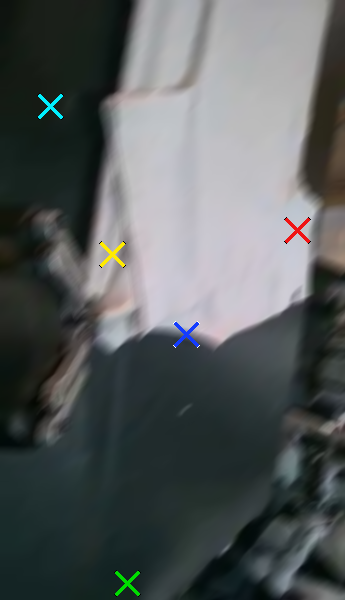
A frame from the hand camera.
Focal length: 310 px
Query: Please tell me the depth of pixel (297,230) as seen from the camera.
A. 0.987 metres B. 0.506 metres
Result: B. 0.506 metres
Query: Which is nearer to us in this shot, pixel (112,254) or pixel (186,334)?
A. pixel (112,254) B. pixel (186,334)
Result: A. pixel (112,254)
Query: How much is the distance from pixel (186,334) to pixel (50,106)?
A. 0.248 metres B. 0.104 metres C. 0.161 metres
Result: A. 0.248 metres
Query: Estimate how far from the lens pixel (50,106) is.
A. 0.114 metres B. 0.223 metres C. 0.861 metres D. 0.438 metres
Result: B. 0.223 metres
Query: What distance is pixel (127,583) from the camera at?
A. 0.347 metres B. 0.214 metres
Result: A. 0.347 metres
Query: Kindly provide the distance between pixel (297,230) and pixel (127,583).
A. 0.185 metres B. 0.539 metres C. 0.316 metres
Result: B. 0.539 metres
